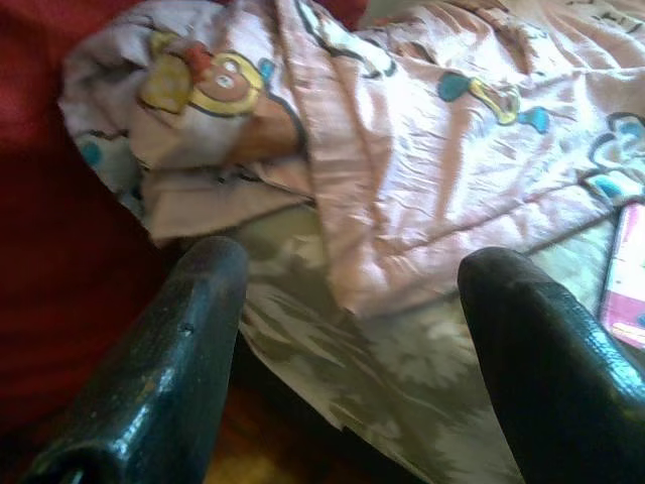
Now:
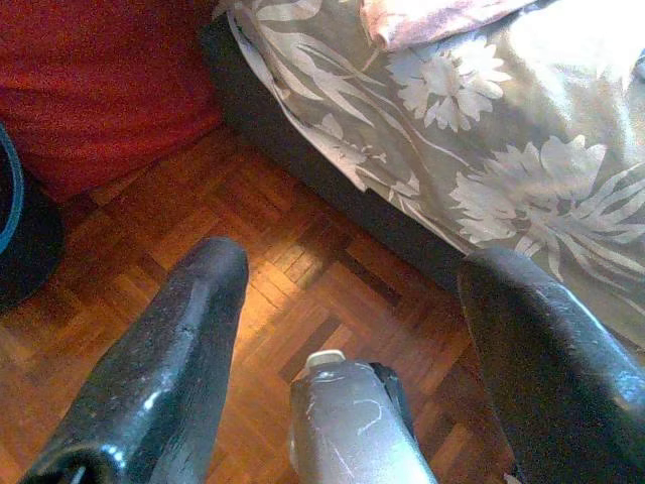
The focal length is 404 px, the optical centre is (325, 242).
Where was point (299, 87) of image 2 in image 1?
[267, 329]
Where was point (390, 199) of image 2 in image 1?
[369, 439]
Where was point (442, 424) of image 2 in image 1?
out of view
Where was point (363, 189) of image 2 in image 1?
[339, 427]
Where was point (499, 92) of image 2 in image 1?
[475, 359]
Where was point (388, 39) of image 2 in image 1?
[357, 313]
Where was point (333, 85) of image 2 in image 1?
[302, 330]
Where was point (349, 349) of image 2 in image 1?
out of view
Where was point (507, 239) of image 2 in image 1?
out of view
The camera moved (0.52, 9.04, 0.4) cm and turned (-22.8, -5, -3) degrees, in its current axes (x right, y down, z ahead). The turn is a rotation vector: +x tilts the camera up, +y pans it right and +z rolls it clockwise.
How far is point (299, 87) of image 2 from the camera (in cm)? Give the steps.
Match in image 1: (267, 329)
Lens distortion: small
Corrected for the turn = (267, 329) rotated by (22.8, 5, 3) degrees = (303, 164)
Disparity in y = 164 − 87 = 77 px
Pixels from centre = 164 − 242 = -78 px
Depth = (focal length × move down − pixels from centre × move ahead) / disparity = (404 × 9.04 − (-78) × 0.4) / 77 = (3652.16 − (-31.2)) / 77 = 3683.36 / 77 = 47.8 cm
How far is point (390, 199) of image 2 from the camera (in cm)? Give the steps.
Match in image 1: (369, 439)
Lens distortion: small
Corrected for the turn = (369, 439) rotated by (22.8, 5, 3) degrees = (394, 268)
Disparity in y = 268 − 199 = 69 px
Pixels from centre = 268 − 242 = 26 px
Depth = (focal length × move down − pixels from centre × move ahead) / disparity = (404 × 9.04 − 26 × 0.4) / 69 = (3652.16 − 10.4) / 69 = 3641.76 / 69 = 52.8 cm
